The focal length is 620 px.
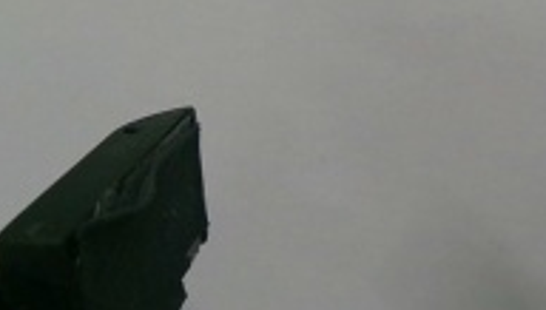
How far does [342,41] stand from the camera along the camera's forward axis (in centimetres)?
18.1

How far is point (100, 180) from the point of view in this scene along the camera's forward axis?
0.262 feet

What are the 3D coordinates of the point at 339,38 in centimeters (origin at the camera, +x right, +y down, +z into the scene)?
(2.0, -3.5, 18.1)

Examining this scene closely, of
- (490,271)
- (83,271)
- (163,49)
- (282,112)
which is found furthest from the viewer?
(163,49)

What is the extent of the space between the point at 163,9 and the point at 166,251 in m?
0.130

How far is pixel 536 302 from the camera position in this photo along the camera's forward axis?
0.132 metres

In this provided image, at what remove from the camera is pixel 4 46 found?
8.11 inches

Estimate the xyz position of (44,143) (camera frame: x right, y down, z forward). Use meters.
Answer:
(-0.061, -0.004, 0.183)

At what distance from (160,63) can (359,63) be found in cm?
5.9

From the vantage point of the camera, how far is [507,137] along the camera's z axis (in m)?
0.153

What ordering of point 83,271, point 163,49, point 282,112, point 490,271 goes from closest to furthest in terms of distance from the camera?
point 83,271, point 490,271, point 282,112, point 163,49

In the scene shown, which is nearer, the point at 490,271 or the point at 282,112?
the point at 490,271

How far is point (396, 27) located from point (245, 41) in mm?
45

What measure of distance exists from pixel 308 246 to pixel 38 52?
10.8 cm

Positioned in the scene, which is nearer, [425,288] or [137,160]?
[137,160]

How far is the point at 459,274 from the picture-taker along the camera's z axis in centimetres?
13.9

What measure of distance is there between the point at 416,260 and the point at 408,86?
5.0 centimetres

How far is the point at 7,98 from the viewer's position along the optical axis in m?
0.195

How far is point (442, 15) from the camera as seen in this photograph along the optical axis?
0.585 ft

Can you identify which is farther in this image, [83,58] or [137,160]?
[83,58]

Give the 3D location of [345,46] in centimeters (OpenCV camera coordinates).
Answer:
(2.1, -3.2, 17.9)

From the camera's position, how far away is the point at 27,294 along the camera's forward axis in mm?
70

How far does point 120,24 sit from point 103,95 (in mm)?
27
